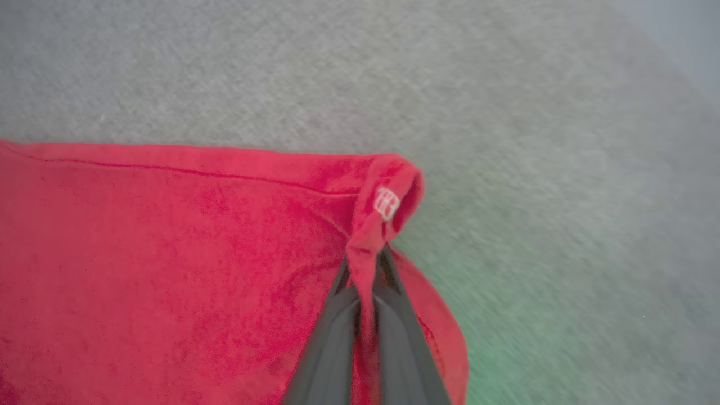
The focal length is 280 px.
Operator: Distance from the spot at pixel [351, 298] to the spot at pixel [531, 21] in cm? Roughly is fine.
Robot: 13 cm
Operator: What's the distance to the spot at pixel [566, 60] from the camera position in cm? Roughly is fine.
Robot: 11 cm
Operator: camera to the spot at pixel [351, 298] longer than camera to the spot at pixel [229, 46]? (Y/N)
Robot: N
Operator: What distance is the spot at pixel [329, 214] from the camera at in cm? Roughly is fine.
Robot: 10 cm
Operator: From this vantage point, how far off is the spot at pixel [208, 322] in cm? Roughly is fine.
Robot: 10 cm
Operator: How much distance lies between the spot at pixel [208, 322] and the spot at pixel [454, 231], point to point in cm? Roughly is fine.
Robot: 10 cm
Operator: The spot at pixel [531, 21] is how far from the camera in cm? Roughly is fine.
Robot: 11 cm
